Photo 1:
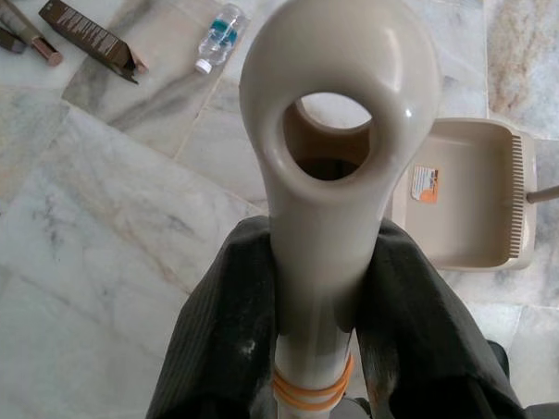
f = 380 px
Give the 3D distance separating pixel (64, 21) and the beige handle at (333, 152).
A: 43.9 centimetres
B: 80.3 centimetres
B
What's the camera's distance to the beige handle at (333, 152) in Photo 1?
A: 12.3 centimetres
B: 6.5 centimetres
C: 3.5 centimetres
B
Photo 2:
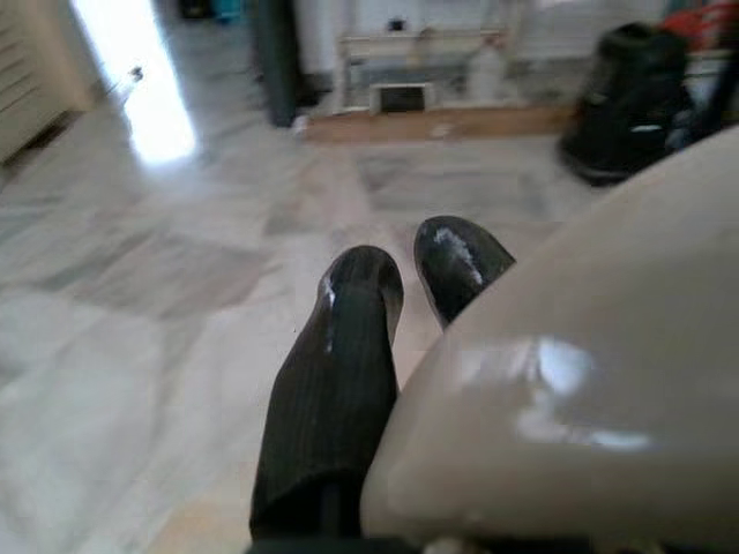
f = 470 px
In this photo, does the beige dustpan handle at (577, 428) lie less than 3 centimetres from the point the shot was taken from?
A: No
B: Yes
A
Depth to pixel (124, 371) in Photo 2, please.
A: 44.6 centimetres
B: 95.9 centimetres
B
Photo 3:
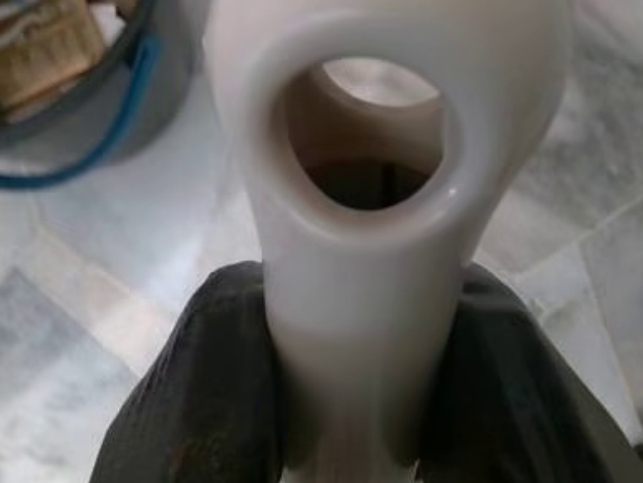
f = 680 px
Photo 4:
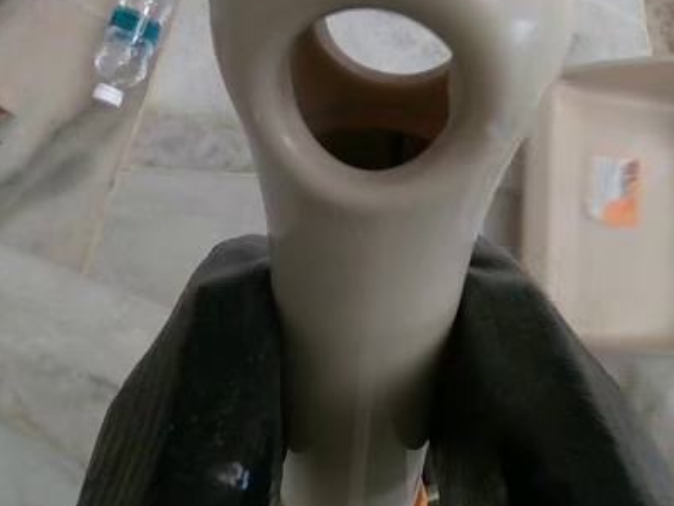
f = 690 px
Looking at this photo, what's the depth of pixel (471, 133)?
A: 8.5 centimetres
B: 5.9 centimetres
B
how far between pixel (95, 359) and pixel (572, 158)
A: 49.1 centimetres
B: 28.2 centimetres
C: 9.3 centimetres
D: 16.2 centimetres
A
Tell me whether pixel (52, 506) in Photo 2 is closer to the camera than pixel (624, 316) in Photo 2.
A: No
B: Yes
A
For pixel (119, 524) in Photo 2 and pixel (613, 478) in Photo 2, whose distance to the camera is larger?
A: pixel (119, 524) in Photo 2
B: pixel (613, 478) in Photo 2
A
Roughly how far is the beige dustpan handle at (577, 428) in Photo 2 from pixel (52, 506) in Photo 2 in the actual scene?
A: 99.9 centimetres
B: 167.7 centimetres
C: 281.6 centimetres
A
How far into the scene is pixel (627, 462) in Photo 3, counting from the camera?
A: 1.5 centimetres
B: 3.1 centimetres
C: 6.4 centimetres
C
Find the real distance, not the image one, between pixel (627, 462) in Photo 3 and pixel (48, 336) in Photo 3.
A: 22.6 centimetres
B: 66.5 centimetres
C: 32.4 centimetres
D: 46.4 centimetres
B
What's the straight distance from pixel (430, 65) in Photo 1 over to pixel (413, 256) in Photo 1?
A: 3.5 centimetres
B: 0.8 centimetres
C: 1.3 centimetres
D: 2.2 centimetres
A
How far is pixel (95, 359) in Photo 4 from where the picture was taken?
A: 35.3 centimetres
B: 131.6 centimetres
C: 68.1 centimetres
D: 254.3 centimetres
C
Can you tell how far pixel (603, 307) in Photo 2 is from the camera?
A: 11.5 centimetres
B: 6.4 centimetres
B
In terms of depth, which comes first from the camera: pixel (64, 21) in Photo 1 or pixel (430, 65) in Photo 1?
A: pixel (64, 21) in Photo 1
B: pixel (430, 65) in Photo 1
B
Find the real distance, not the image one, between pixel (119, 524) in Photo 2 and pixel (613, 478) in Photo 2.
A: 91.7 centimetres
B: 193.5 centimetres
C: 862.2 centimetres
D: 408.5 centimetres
A
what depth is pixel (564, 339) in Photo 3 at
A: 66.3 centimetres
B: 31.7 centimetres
A
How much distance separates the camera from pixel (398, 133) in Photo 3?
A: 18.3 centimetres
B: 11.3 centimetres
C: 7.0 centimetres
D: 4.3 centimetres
C
